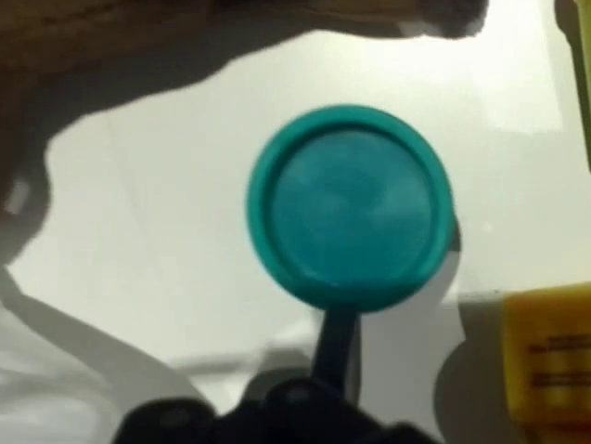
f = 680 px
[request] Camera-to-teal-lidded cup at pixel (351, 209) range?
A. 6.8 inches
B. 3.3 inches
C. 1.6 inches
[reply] A
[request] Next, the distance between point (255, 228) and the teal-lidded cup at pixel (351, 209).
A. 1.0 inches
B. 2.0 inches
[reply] A
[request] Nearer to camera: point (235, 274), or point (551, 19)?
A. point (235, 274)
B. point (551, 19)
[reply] B
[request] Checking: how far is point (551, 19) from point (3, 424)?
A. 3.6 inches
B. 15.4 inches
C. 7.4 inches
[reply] C
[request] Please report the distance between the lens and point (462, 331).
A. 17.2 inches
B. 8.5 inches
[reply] B
